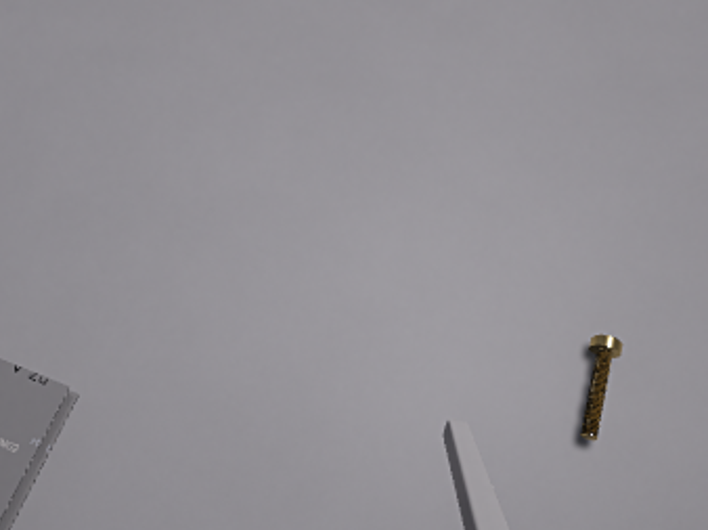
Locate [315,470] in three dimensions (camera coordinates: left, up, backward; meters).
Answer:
(0.016, -0.078, -0.256)

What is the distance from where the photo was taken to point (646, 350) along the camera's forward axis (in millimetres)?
285

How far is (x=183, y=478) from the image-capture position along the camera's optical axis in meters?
0.251

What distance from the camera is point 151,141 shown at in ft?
1.038

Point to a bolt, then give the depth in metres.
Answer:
[600,382], 0.270 metres

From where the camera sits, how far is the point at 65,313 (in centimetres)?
27.6

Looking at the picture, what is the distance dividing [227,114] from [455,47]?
0.402 feet

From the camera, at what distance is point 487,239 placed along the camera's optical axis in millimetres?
303

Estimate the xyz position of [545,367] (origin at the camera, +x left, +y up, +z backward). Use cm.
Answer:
(-7.5, -4.1, -28.0)

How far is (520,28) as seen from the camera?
357 mm

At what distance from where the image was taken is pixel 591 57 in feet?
1.150

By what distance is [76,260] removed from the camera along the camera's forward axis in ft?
0.942
